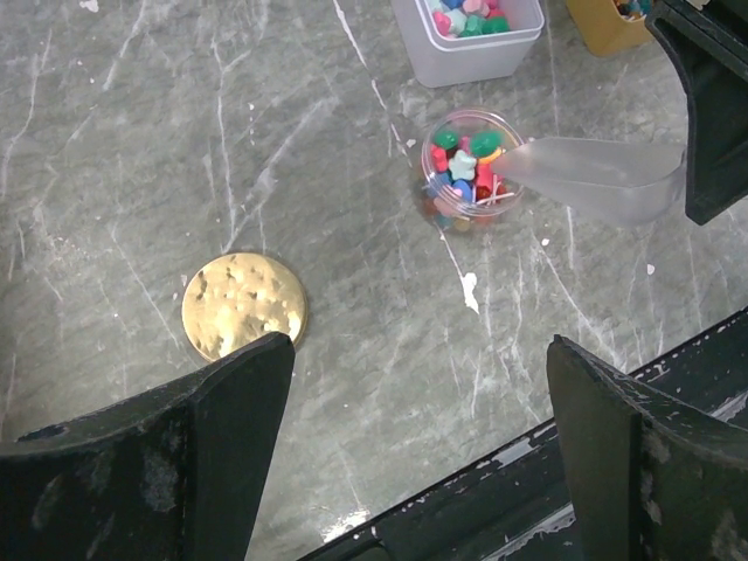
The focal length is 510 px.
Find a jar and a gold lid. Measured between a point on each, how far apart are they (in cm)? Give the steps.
Jar: at (462, 210), depth ≈ 39.0 cm
Gold lid: at (244, 303), depth ≈ 35.3 cm
Gap in the image plane ≈ 16.9 cm
Depth gap = 39.0 − 35.3 = 3.7 cm
Straight-line distance = √(gap in the image plane² + depth gap²) = √(16.9² + 3.7²) = 17.3 cm
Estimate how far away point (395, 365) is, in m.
0.385
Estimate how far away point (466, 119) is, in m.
0.418
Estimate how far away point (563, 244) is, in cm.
44.2
